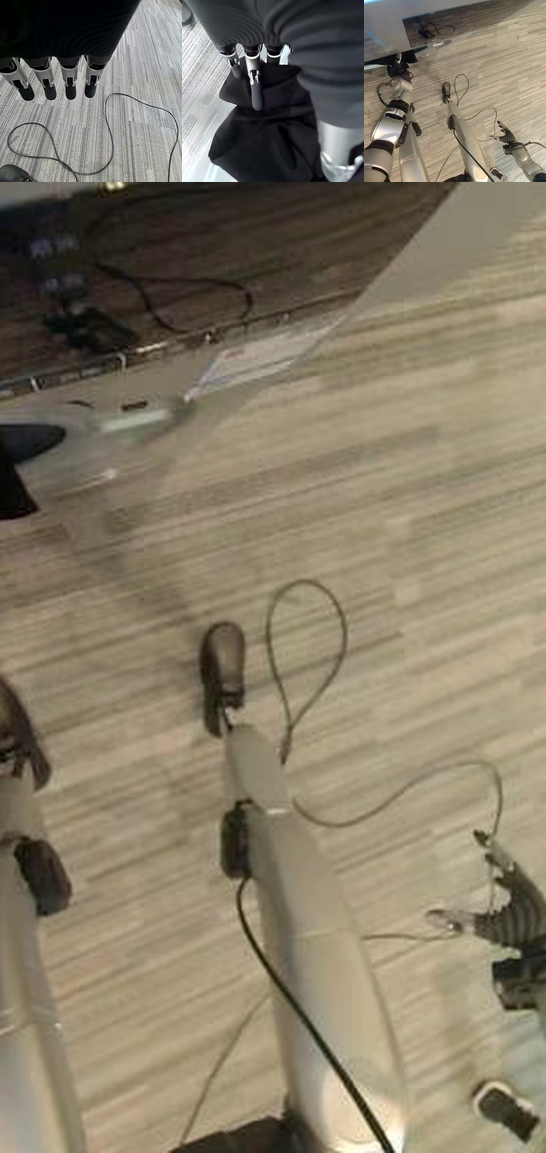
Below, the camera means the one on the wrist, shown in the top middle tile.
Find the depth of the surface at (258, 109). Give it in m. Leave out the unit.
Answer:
0.149
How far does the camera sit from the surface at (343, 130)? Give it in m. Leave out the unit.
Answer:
0.062
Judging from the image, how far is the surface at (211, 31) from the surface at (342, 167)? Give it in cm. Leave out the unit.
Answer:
12.2
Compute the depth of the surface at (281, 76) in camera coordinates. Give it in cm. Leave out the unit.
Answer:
14.3
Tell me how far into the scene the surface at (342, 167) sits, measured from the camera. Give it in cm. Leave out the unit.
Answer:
7.6
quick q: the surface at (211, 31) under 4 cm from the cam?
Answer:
no
